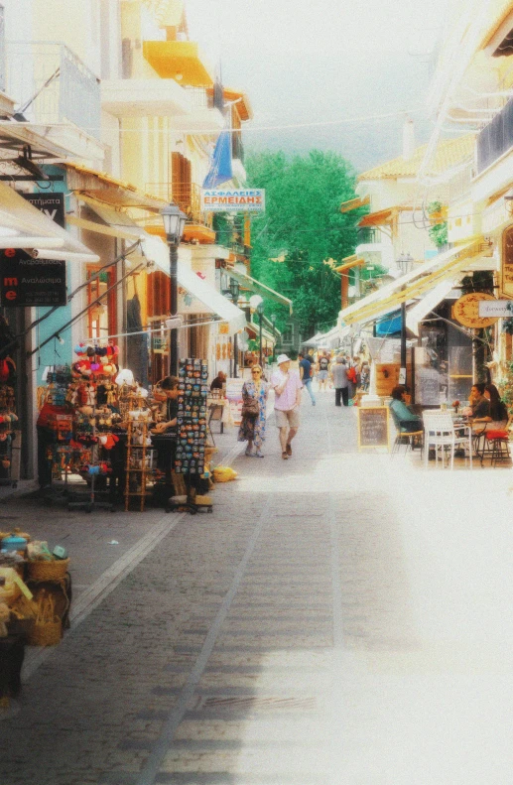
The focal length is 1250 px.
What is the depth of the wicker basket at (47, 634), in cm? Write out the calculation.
Opposite edges: (28, 633), (63, 633)
Physical size ≈ 24.1 cm
Apparent size = 63 - 28 = 35 px
Distance from the camera = focal length * physical size / apparent size = 1250 * 24.1 / 35 = 860.7 cm
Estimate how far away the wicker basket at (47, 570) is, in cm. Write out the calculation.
Opposite edges: (27, 571), (68, 570)
Physical size ≈ 28.7 cm
Apparent size = sqrt((68 - 27)^2 + (571 - 570)^2) = 41 px
Distance from the camera = focal length * physical size / apparent size = 1250 * 28.7 / 41 = 875.0 cm
